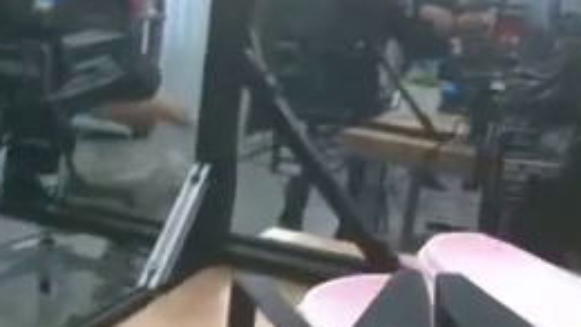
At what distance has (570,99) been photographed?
0.596 m

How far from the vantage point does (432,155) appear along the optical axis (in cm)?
207.7

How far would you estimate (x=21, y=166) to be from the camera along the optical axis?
35.39 inches

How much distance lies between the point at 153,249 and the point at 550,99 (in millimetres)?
428

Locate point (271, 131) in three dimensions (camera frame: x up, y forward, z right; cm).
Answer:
(3.5, 81.6, -1.9)

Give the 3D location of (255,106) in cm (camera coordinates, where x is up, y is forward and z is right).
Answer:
(6.2, 81.0, -3.5)

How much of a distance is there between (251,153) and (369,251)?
178 mm

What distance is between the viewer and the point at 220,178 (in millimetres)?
826

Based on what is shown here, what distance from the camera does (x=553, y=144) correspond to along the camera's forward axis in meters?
0.577

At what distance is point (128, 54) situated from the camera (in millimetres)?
1109

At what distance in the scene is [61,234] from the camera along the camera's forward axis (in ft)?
3.035

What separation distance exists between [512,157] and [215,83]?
1.157 feet

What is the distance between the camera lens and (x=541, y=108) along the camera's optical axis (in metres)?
0.610

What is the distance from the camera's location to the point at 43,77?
0.858 meters

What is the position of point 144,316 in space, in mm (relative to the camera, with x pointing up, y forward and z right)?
(-141, 675, -132)
